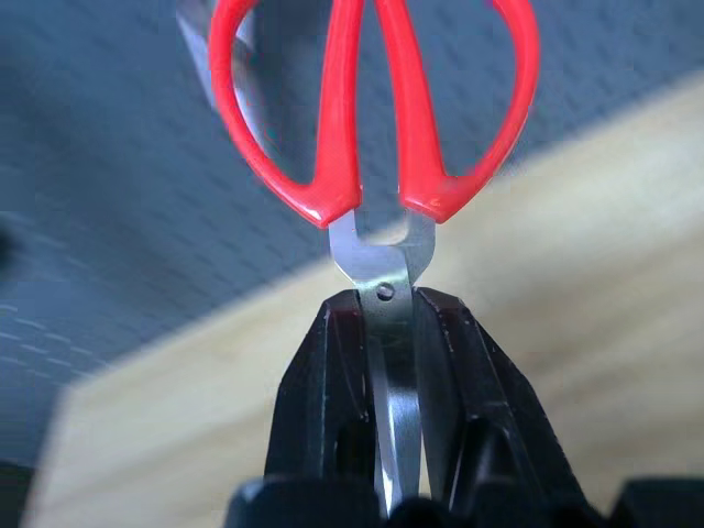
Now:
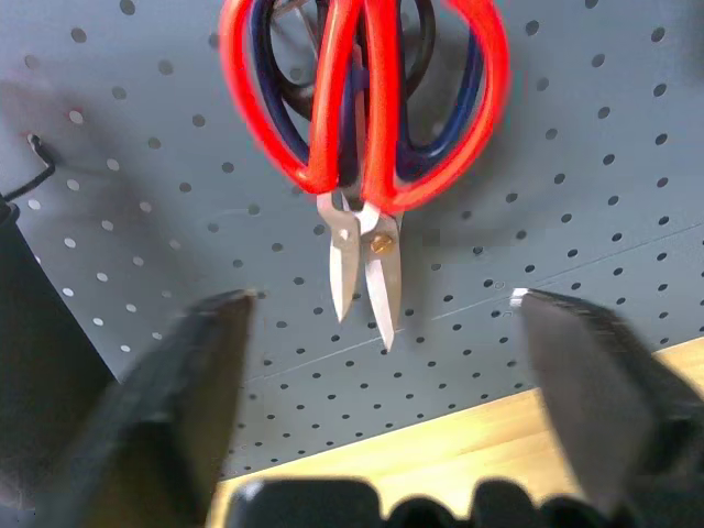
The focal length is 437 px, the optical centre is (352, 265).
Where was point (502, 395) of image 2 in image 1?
[393, 222]
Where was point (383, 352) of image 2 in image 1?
hidden
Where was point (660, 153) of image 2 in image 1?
out of view
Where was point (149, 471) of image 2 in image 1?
on the gripper
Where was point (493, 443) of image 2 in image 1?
hidden
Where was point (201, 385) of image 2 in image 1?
on the gripper
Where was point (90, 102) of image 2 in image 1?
out of view
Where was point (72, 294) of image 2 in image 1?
out of view
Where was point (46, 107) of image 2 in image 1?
out of view
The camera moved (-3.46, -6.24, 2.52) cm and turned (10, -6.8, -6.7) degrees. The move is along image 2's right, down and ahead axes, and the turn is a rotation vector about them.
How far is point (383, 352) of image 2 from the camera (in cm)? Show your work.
Same point in image 1: hidden, so can't triangulate
Depth: about 28.7 cm
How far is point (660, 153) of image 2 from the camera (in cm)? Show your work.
Same point in image 1: out of view, so can't triangulate
Depth: about 21.3 cm
